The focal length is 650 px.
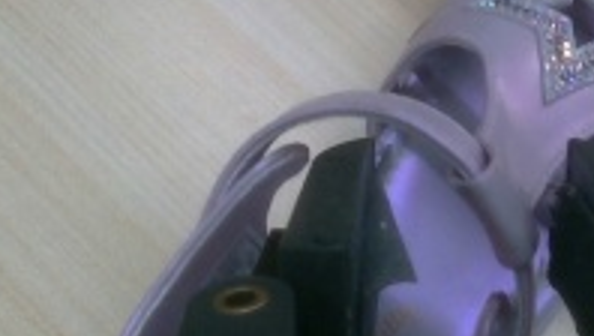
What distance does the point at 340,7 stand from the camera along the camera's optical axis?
18.9cm

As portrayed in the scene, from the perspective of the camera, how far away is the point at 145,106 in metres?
0.176

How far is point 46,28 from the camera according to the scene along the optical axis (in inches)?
7.28

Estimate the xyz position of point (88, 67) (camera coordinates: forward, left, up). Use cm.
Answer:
(18.1, 5.3, 2.6)

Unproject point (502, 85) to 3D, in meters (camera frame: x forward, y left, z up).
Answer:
(0.109, -0.036, 0.014)

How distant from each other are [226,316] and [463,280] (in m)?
0.052

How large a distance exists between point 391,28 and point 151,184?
0.257 feet

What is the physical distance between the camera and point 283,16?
0.615ft

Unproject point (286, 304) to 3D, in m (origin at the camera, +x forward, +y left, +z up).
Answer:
(0.068, 0.001, -0.014)

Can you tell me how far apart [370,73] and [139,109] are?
0.201 feet

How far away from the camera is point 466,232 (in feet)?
0.344

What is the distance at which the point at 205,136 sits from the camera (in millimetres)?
173

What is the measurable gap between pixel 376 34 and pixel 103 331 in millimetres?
103

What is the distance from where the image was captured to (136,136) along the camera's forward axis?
0.569 feet

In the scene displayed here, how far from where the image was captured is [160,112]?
6.92 inches

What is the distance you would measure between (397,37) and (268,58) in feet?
0.122

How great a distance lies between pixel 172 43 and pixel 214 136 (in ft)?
0.100

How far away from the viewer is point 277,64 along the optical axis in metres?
0.181
